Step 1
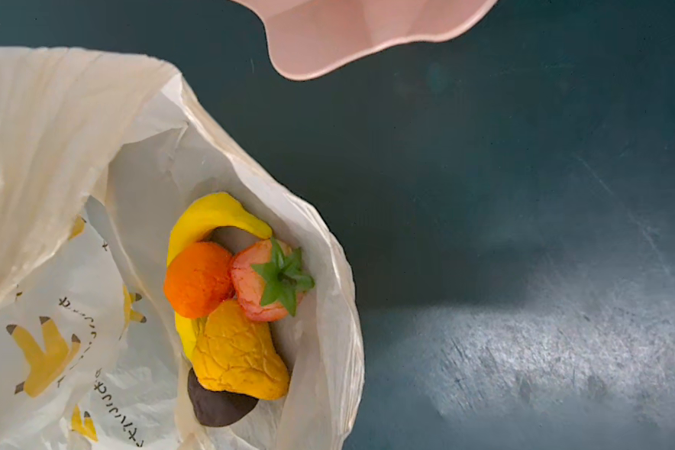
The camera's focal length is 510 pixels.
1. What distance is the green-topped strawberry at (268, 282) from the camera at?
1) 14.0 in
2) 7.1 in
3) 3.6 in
1
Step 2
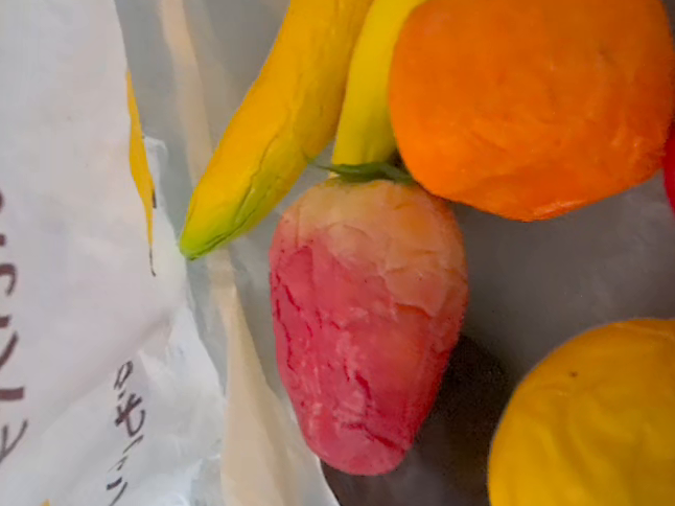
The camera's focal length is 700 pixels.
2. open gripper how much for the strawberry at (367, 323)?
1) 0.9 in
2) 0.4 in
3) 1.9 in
3
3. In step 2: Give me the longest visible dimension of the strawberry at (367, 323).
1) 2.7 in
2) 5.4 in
1
